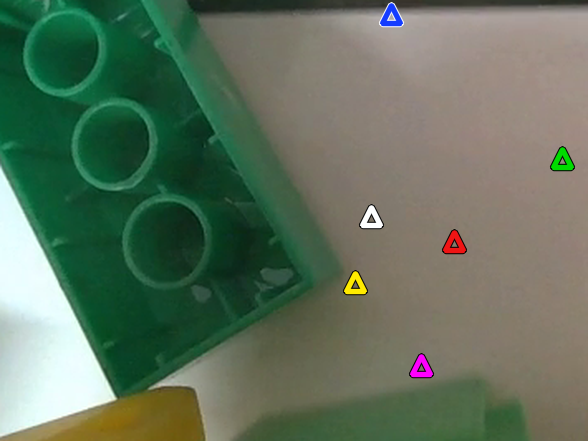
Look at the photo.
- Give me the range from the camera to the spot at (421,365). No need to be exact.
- 10 centimeters.
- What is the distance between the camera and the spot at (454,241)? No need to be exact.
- 10 centimeters.
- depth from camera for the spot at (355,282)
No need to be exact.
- 11 centimeters.
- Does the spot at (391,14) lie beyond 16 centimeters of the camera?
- No.
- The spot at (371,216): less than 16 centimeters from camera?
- Yes.
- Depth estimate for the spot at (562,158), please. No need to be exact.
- 10 centimeters.
